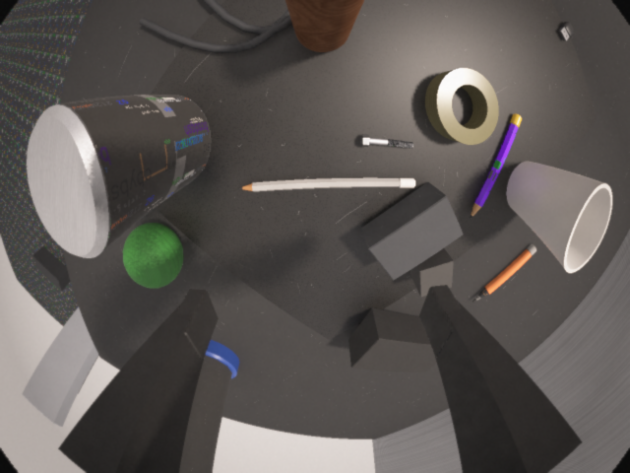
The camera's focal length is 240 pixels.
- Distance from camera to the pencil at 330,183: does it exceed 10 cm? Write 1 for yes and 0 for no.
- 1
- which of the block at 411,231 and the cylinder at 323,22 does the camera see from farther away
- The block sits farther back.
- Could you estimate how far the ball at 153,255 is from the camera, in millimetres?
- Looks like 148 mm.
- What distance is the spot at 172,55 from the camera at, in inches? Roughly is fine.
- 5 in from the camera.
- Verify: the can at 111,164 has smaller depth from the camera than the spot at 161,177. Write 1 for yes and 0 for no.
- 1
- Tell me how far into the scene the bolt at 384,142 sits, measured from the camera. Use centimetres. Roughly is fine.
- Close to 15 cm.
